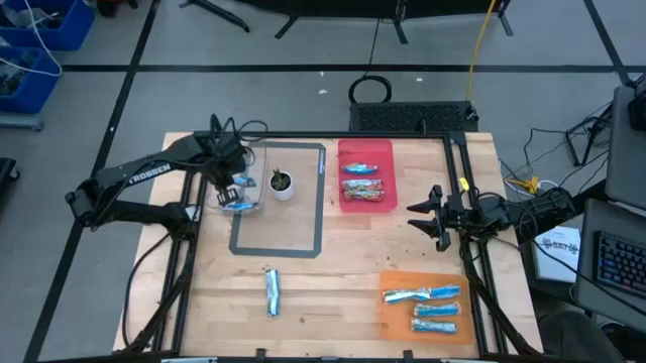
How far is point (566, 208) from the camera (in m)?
0.889
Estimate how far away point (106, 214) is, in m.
0.691
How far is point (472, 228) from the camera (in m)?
0.848
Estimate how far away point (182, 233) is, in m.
0.953
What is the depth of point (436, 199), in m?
0.872
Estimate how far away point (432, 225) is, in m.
0.826
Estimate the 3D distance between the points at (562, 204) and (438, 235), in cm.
36.0
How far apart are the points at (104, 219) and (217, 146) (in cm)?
29.2
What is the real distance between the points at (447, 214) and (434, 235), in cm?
6.5
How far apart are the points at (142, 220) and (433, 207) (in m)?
0.769
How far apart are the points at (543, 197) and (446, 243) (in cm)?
33.2
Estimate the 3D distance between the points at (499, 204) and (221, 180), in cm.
72.9
